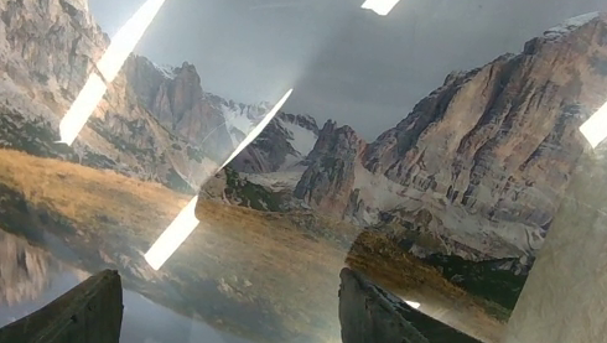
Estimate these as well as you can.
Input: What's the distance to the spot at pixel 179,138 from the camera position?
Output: 155 mm
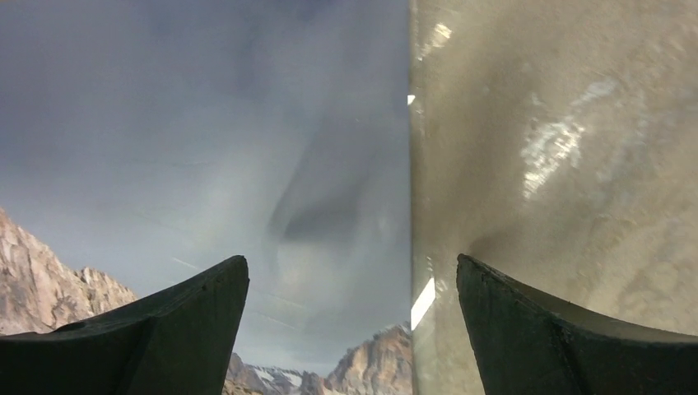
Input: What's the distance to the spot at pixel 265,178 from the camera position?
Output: 160 mm
